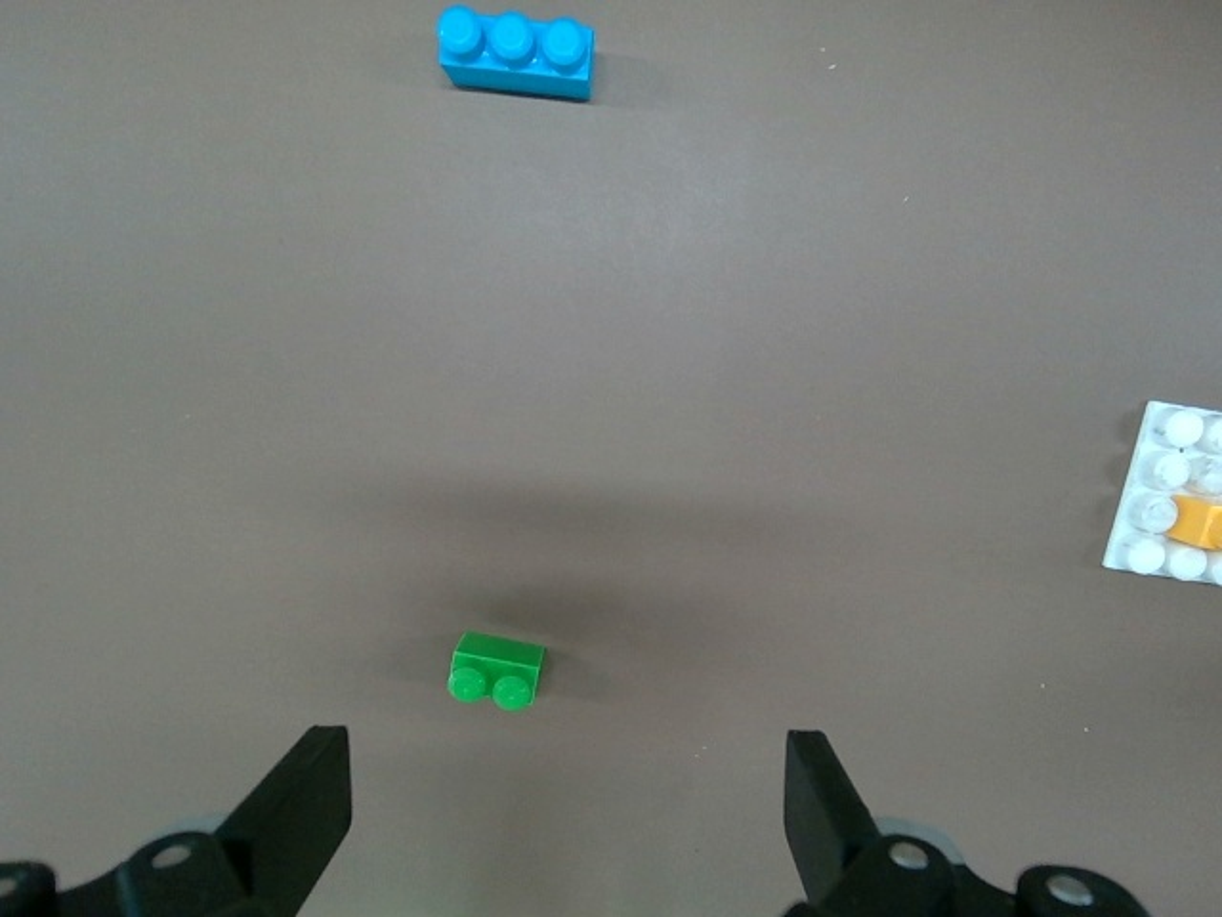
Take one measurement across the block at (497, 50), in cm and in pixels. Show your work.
Actual span ≈ 9.4 cm
Edges: (439, 44), (593, 61)
Span in pixels = √((593 − 439)² + (61 − 44)²) = 155 px
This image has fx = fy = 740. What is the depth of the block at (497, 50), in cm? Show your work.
Depth = focal length × actual span / span in pixels = 740 × 9.4 / 155 = 44.9 cm
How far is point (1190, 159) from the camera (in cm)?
50.4
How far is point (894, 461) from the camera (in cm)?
53.9
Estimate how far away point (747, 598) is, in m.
0.557
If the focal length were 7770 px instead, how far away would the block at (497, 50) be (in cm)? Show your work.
Depth = focal length × actual span / span in pixels = 7770 × 9.4 / 155 = 471.2 cm
